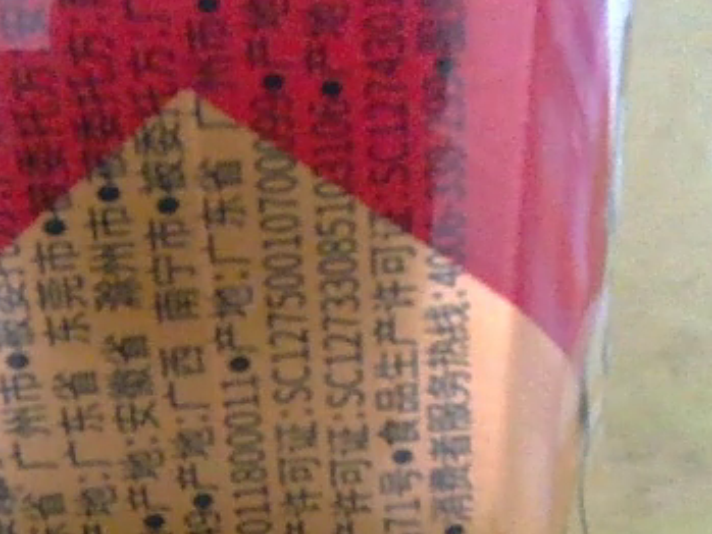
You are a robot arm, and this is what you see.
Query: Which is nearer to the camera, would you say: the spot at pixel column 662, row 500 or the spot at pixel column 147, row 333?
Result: the spot at pixel column 147, row 333
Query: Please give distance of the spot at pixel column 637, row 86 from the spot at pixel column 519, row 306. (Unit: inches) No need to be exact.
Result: 5 inches
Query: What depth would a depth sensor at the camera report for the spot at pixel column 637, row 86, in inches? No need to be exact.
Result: 7 inches
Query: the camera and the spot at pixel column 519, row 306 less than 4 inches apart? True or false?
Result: true
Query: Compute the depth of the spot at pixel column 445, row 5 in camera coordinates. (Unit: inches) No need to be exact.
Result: 2 inches
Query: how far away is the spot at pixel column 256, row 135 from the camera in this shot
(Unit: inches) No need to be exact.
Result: 2 inches
